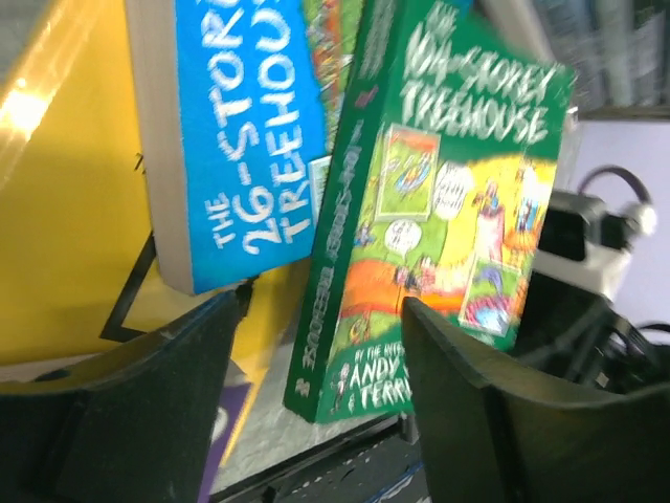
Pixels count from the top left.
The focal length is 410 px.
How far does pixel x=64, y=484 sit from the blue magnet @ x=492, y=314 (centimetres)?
I can't tell, because I don't see any blue magnet.
